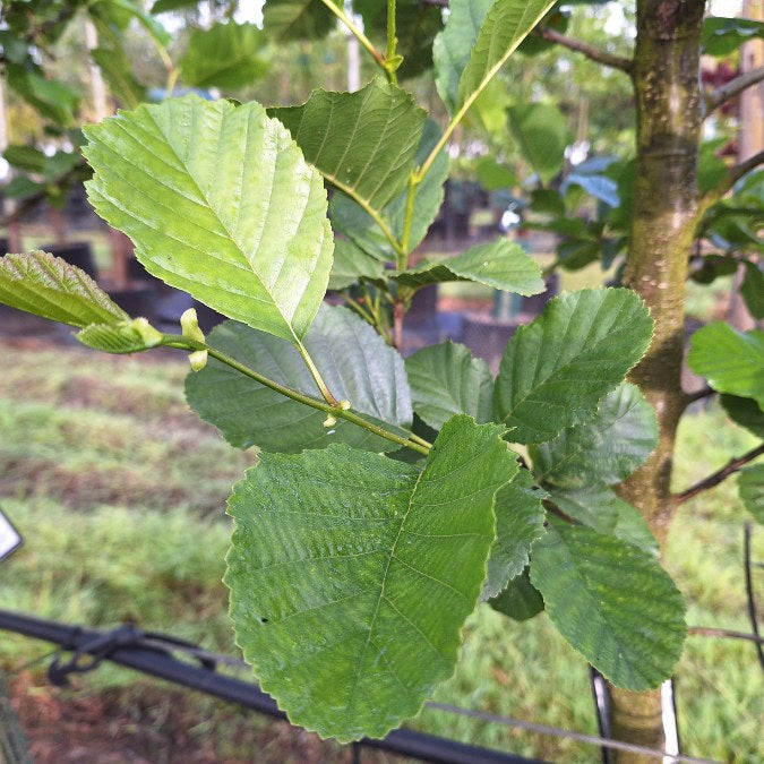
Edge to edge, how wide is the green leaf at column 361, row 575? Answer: around 3.4 inches
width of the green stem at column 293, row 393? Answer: around 0.1 inches
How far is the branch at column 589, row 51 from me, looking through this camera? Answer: around 20.0 inches
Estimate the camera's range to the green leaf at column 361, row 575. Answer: around 12.9 inches
